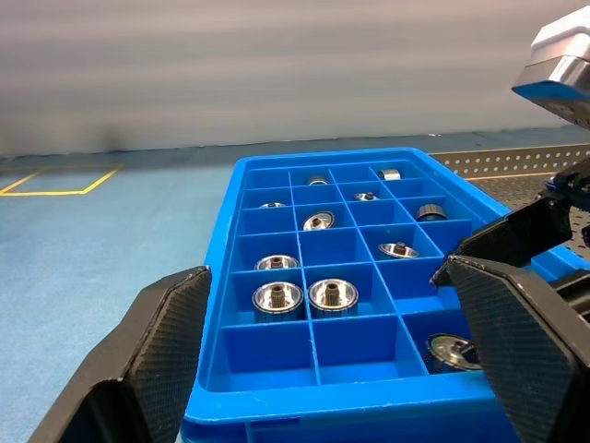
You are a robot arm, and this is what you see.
**Could you estimate how far the point at [31, 343] is from the camera?**
0.267 m.

**What's the distance to the point at [70, 275] from the camera position?**
0.347 m.

**Between the point at [520, 296] and the point at [431, 202], which is further from where the shot was taken?**
The point at [431, 202].

